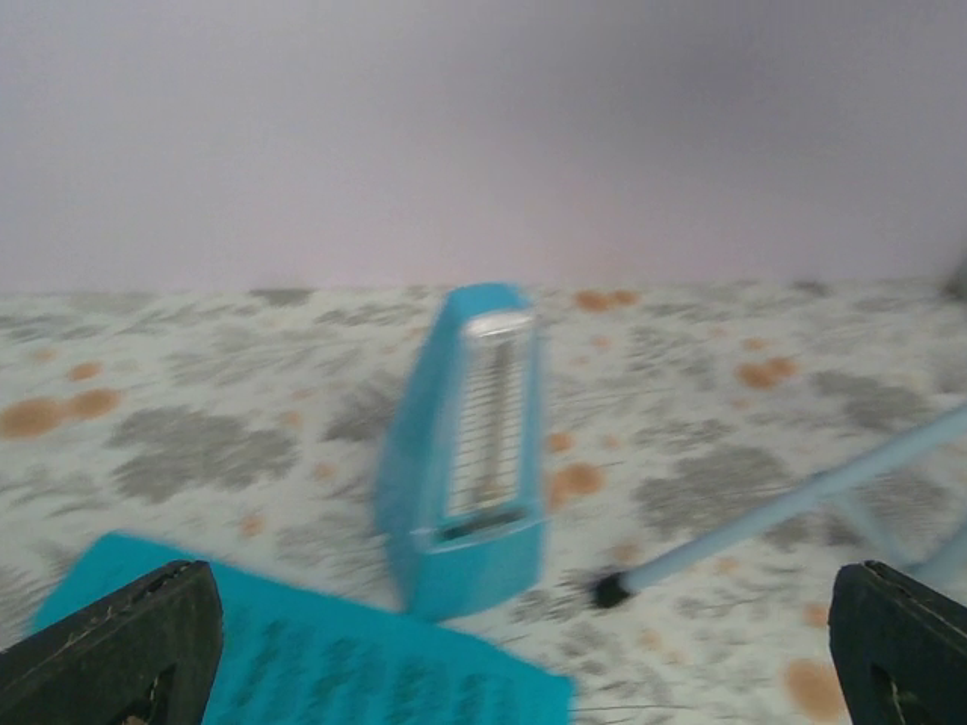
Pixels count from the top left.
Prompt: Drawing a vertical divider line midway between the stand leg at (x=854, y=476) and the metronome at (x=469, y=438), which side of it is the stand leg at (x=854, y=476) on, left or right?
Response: right

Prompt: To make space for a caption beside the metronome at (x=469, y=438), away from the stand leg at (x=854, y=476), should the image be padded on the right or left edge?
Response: left

